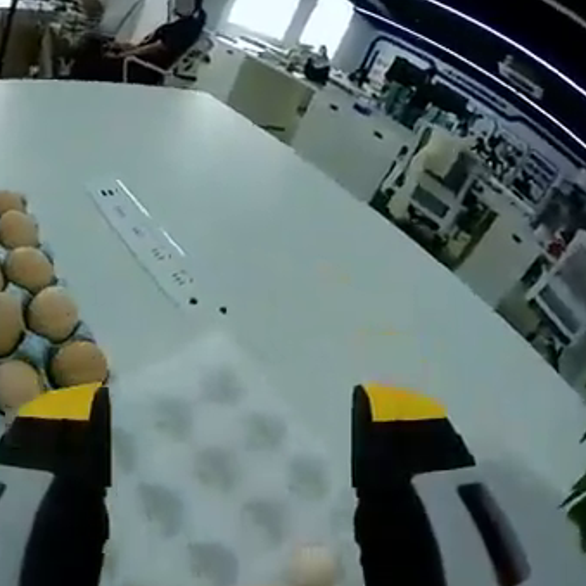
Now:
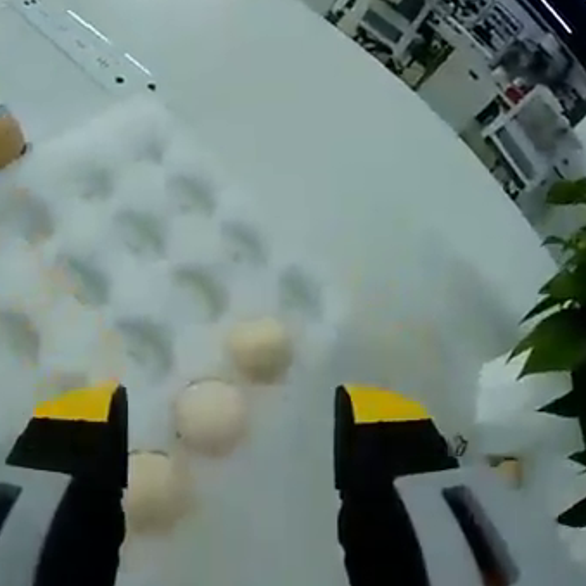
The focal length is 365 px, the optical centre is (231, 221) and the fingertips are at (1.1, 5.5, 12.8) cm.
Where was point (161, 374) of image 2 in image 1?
out of view
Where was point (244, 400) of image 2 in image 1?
out of view
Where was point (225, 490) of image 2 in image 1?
out of view
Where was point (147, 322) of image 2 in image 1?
[216, 548]
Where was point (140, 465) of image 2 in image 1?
out of view
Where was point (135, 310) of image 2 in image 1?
[206, 538]
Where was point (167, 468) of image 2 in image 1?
out of view
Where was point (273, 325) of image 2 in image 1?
[327, 550]
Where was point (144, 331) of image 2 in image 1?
[212, 553]
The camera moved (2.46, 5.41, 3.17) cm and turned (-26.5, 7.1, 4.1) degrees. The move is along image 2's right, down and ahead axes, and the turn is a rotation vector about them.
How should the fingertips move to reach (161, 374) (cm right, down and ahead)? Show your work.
Match in image 1: out of view, so can't triangulate
Depth ≈ 18.2 cm
Right of the camera ≈ -3.8 cm
Down from the camera ≈ 8.2 cm
Offset = (right, down, depth) - fingertips = (-3.8, 8.2, 18.2) - (1.1, 5.5, 12.8) = (-4.9, 2.7, 5.4) cm
Between the fingers? no
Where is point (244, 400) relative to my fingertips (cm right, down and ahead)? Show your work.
Match in image 1: out of view, so can't triangulate
Depth ≈ 18.4 cm
Right of the camera ≈ 0.7 cm
Down from the camera ≈ 9.8 cm
Offset = (right, down, depth) - fingertips = (0.7, 9.8, 18.4) - (1.1, 5.5, 12.8) = (-0.4, 4.3, 5.6) cm
Between the fingers? no
